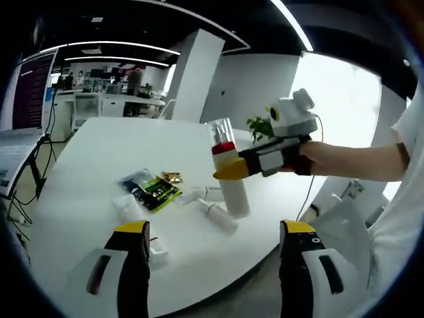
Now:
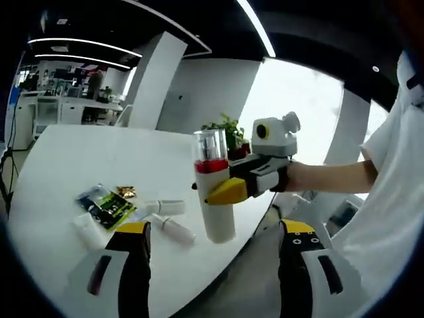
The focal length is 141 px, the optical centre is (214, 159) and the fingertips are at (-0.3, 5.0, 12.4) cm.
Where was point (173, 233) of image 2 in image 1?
[218, 219]
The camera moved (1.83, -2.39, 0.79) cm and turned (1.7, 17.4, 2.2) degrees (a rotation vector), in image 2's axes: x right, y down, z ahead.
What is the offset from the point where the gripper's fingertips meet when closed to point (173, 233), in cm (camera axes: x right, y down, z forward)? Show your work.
In image 1: (218, 219)
Lens distortion: too large to triangulate
Depth by eye ≈ 29.7 cm
Right of the camera ≈ -9.9 cm
Down from the camera ≈ 18.1 cm
From the fingertips = (right, down, depth) - fingertips = (-9.9, 18.1, 29.7) - (-0.3, 5.0, 12.4) = (-9.6, 13.1, 17.3) cm
Is that point where the fingertips would close? no
